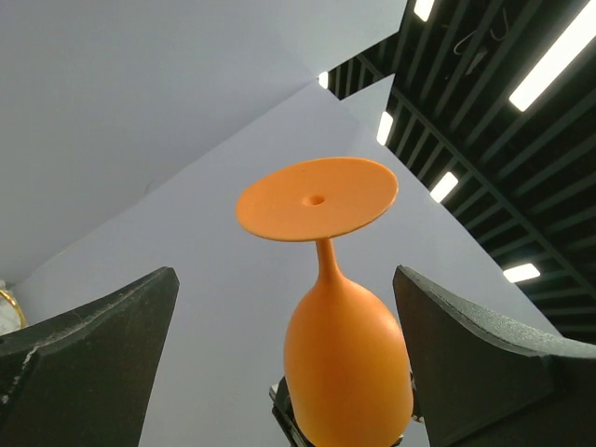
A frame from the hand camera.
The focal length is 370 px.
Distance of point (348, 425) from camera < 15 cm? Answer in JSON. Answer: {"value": false}
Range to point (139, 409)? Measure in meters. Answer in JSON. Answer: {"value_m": 0.114}
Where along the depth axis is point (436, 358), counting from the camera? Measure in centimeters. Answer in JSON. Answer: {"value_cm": 10.3}
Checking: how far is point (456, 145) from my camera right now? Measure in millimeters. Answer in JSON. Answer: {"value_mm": 2609}
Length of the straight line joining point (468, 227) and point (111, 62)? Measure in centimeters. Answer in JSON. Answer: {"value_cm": 311.2}
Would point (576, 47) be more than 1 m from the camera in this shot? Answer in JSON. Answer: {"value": true}
